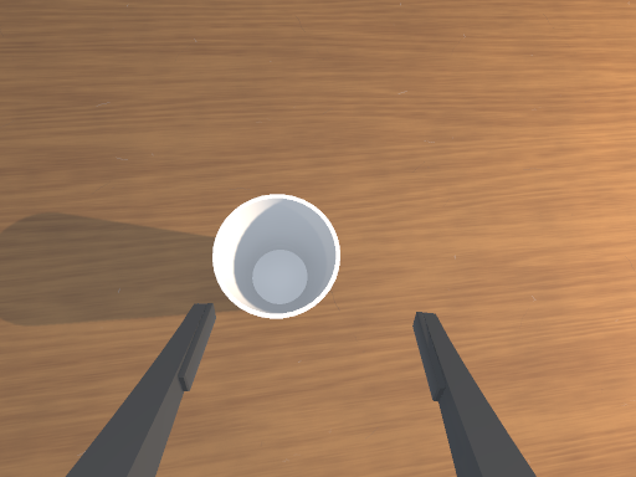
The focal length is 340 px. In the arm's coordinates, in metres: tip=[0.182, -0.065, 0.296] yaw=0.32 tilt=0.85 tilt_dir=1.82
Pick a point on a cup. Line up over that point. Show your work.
Cup: at (276, 256)
Going straight down, the gripper lands at: (297, 321)
Error right in the image ≈ -0.024 m
Error up in the image ≈ 0.061 m
Image right, in the arm's axes = (cos(yaw), sin(yaw)) = (cos(0.32), sin(0.32)) = (0.949, 0.315)
Image up, in the arm's axes = (-sin(yaw), cos(yaw)) = (-0.315, 0.949)
Move = error right * image right + error up * image up = -0.024 * (0.949, 0.315) + 0.061 * (-0.315, 0.949) = (-0.042, 0.050) m
New position = tip + move = (0.182, -0.065) + (-0.042, 0.050) = (0.140, -0.015) m
Distance to move = sqrt((-0.042)^2 + 0.050^2) = 0.065 m
Lined up before moving (within 0.02 m)? 0.065 >= 0.02, so no
